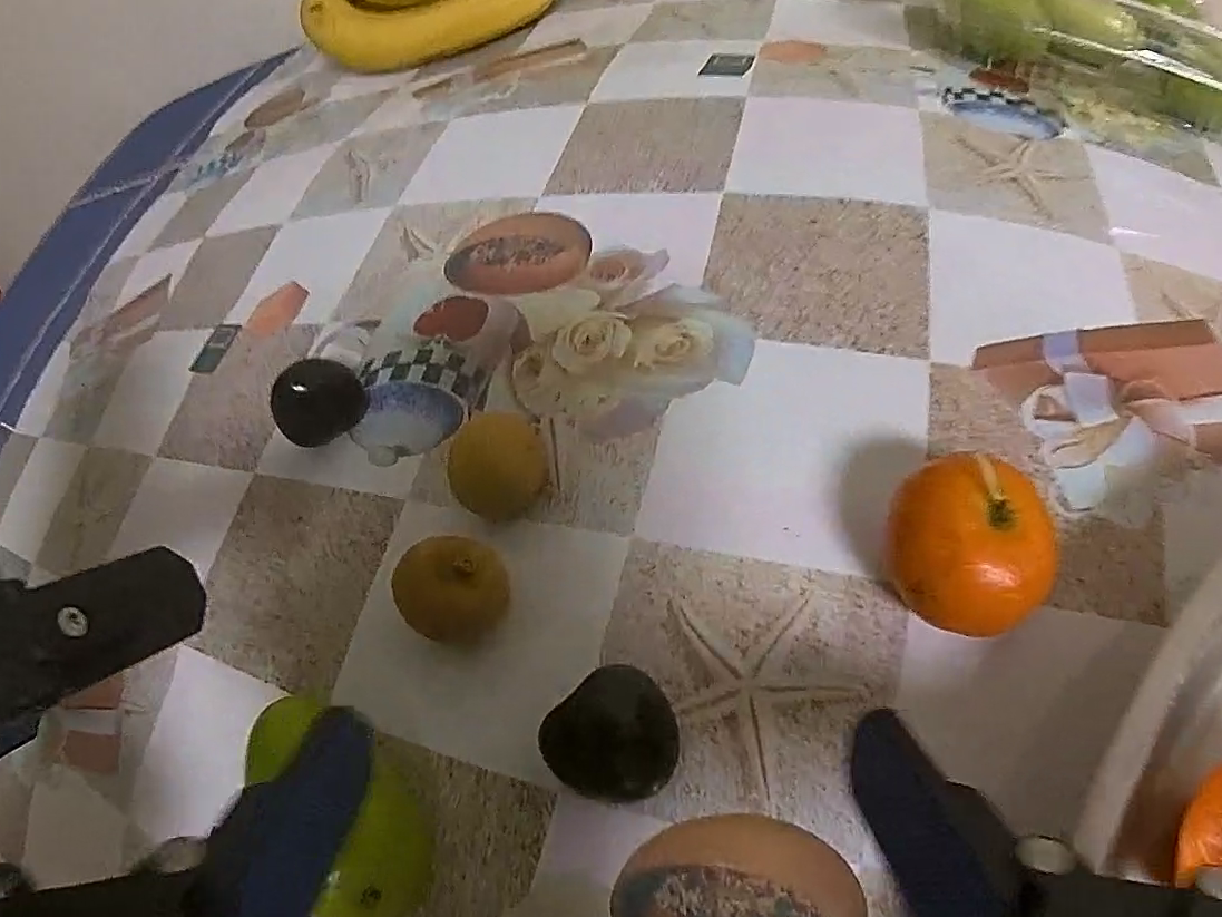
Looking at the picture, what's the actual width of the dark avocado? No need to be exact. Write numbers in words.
twenty-seven millimetres

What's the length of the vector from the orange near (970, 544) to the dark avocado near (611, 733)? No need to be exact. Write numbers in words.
seventy-six millimetres

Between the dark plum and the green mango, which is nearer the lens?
the green mango

